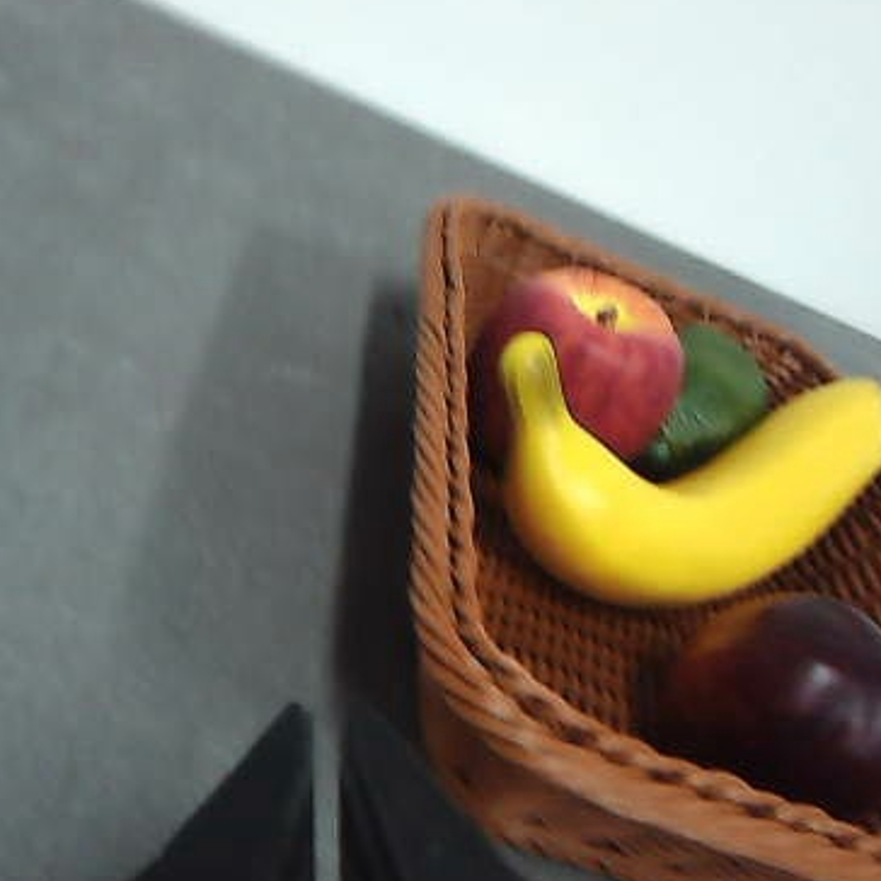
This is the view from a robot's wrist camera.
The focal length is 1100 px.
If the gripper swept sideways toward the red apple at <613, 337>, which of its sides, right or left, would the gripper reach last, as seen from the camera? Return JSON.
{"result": "right"}
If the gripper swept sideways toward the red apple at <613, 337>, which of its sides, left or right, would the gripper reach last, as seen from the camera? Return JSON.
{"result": "right"}
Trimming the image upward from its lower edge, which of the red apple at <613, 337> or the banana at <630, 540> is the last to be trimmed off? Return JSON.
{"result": "the red apple"}
